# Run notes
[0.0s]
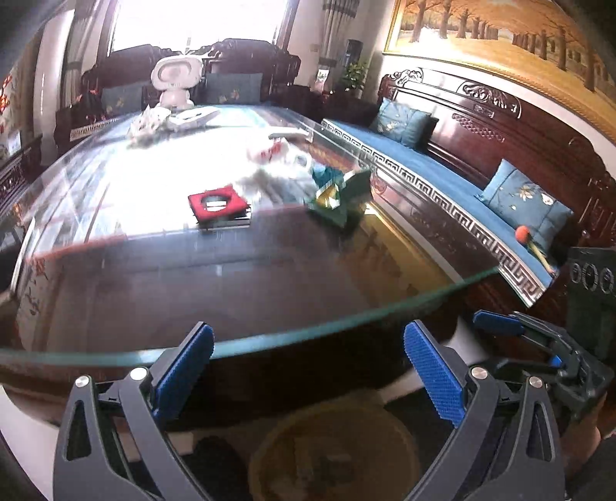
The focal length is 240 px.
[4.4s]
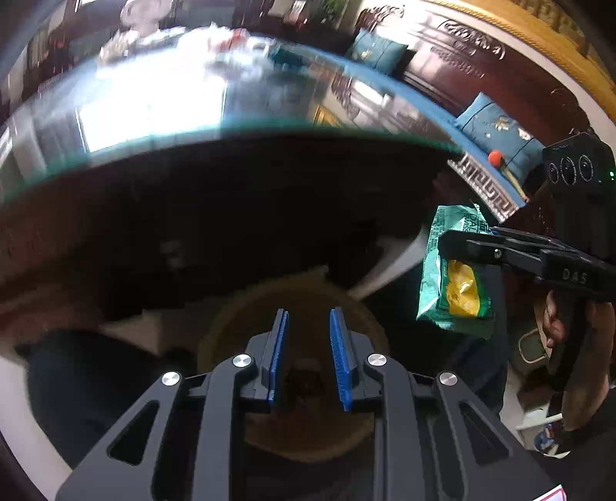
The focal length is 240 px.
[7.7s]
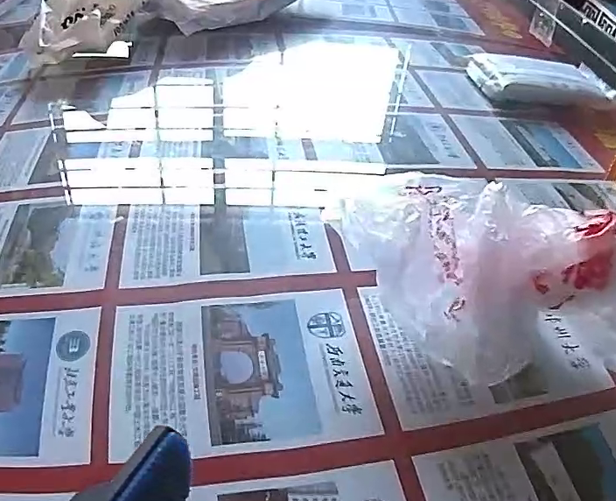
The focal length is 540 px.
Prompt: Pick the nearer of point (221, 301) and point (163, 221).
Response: Point (221, 301), by the look of it.

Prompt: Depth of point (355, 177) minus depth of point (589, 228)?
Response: It's 112mm farther away.

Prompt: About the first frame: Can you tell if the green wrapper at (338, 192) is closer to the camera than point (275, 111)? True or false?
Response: True

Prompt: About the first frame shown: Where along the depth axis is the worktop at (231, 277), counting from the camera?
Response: The camera is 197mm from the worktop at (231, 277).

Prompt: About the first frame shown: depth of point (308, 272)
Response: It's about 221mm away.

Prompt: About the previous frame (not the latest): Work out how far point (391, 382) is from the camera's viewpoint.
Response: Estimated at 60mm.

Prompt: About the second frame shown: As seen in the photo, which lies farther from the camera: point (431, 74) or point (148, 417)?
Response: Point (431, 74) is more distant.

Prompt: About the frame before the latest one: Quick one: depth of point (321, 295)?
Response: It's about 392mm away.

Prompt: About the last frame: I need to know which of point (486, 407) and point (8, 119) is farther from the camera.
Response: Point (8, 119) sits farther back.

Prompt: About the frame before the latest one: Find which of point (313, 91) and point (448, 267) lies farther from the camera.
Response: Farther: point (313, 91)

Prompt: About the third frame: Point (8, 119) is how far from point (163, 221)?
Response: I'd say 181mm.

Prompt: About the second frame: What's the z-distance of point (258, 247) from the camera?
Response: I'd say 295mm.

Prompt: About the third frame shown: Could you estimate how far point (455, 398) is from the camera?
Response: Point (455, 398) sits about 189mm away.

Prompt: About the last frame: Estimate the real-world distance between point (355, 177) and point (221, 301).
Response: I get 114mm.

